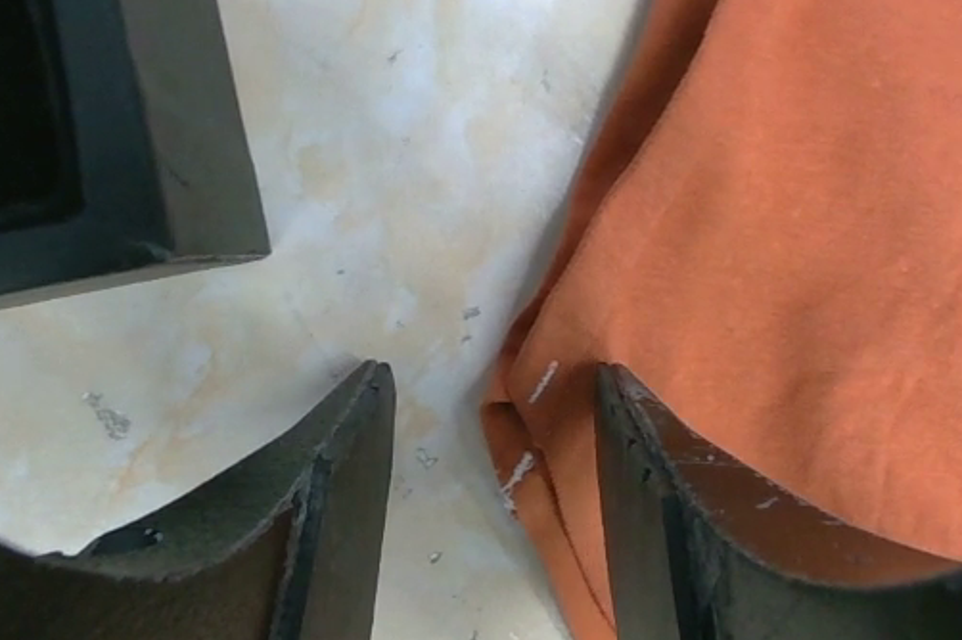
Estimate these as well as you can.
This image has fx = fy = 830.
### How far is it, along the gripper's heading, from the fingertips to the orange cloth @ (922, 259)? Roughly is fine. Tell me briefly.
Approximately 29 millimeters.

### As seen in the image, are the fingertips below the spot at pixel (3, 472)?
No.

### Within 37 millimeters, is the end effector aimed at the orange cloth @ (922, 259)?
No

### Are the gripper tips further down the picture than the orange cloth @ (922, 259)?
Yes.

